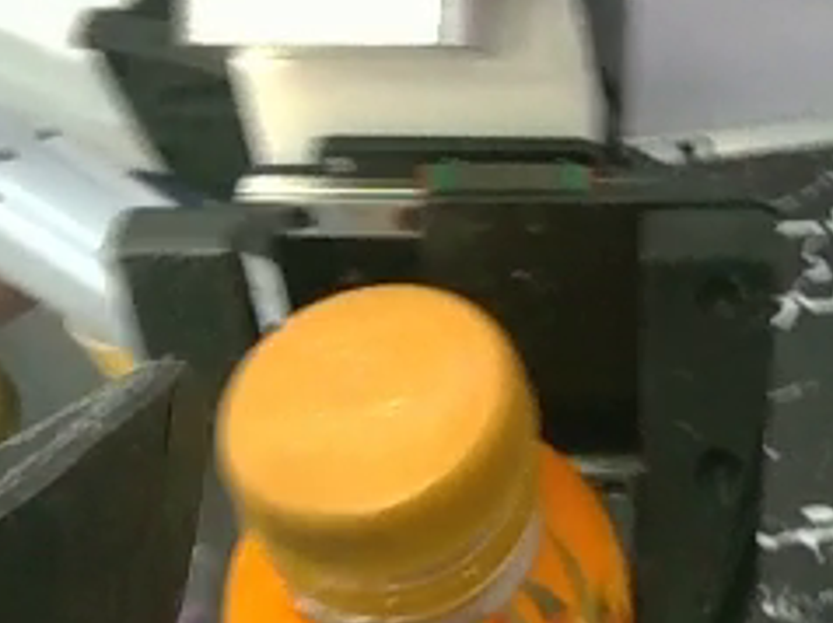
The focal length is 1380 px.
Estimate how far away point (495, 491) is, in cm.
17.1
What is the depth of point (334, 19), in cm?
18.5
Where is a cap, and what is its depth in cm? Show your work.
Pixel: (376, 421)
Edges: (327, 299), (443, 610)
Span in pixels = √((443 - 327)² + (610 - 299)²) = 332 px
True span ≈ 4.3 cm
Distance from the camera = focal length · true span / span in pixels = 1380 · 4.3 / 332 = 17.9 cm
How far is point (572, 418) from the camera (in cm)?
25.5
